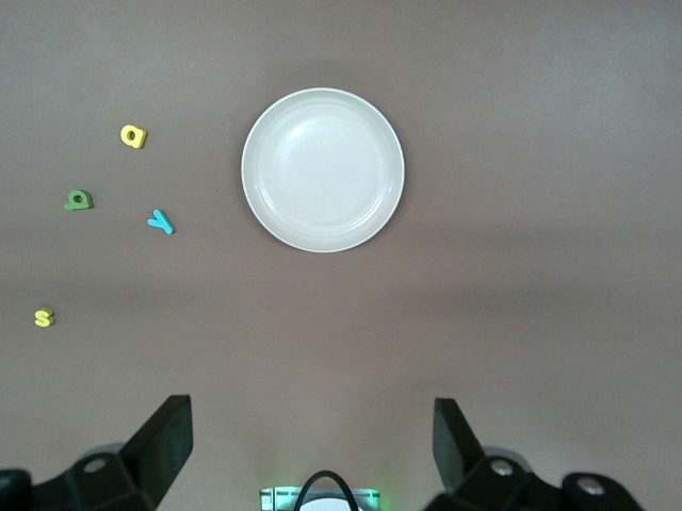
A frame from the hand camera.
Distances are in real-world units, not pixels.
Q: How far is the point at [100, 296] to the point at [287, 472]?
A: 391 millimetres
Q: Please compute the straight-line distance between the beige plate near [323, 170] and the point at [72, 276].
A: 376 millimetres
Q: Need the closer of the point at [276, 475] and the point at [72, 276] to the camera.
A: the point at [72, 276]
Q: Is the separation between the beige plate near [323, 170] and the camera under 700 millimetres?
A: yes
Q: Between the point at [100, 296] and the point at [463, 61], which is further from where the shot was taken?
A: the point at [100, 296]
Q: quick q: the point at [287, 472] under 400 millimetres from the cam?
A: no
